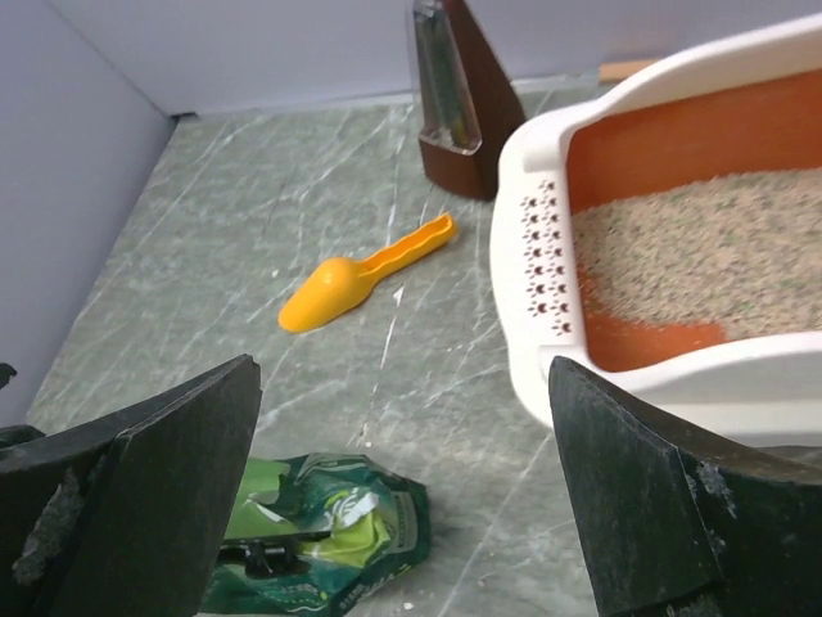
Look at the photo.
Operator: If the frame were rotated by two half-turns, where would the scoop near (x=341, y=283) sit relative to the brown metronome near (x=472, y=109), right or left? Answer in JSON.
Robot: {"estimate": "left"}
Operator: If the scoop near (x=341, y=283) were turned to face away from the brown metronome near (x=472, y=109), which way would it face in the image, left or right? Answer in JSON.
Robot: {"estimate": "left"}
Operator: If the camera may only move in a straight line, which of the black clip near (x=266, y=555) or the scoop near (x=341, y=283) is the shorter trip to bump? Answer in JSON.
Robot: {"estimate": "the black clip"}
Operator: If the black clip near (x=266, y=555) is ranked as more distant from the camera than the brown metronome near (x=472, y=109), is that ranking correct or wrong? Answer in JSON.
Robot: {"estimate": "wrong"}
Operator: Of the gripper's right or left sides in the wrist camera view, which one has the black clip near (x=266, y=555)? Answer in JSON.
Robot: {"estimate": "left"}
